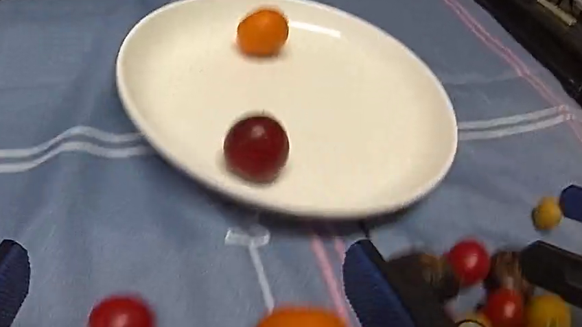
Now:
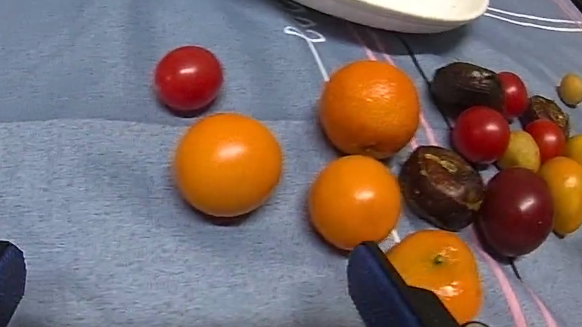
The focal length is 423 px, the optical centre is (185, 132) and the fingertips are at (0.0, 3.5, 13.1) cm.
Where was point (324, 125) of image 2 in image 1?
out of view
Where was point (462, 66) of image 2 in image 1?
[413, 266]
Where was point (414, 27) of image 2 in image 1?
[370, 212]
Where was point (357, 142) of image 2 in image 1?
out of view
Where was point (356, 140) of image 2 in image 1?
out of view
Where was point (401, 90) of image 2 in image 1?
out of view
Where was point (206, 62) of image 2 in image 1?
[138, 309]
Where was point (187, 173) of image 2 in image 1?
out of view
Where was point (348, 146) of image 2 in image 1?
out of view
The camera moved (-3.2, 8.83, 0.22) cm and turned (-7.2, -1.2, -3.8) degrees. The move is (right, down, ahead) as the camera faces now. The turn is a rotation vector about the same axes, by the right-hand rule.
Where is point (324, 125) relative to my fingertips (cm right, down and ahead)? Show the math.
In image 1: out of view, so can't triangulate
Depth ≈ 17.4 cm
Right of the camera ≈ 6.0 cm
Down from the camera ≈ -0.3 cm
Offset = (right, down, depth) − fingertips = (6.0, -0.3, 17.4) − (0.0, 3.5, 13.1) = (6.0, -3.8, 4.3) cm
Between the fingers? no
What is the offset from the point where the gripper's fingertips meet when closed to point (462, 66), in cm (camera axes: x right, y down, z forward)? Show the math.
In image 1: (413, 266)
Lens distortion: too large to triangulate
Depth ≈ 19.1 cm
Right of the camera ≈ 15.0 cm
Down from the camera ≈ -3.5 cm
Offset = (right, down, depth) − fingertips = (15.0, -3.5, 19.1) − (0.0, 3.5, 13.1) = (15.0, -7.0, 6.0) cm
Between the fingers? no
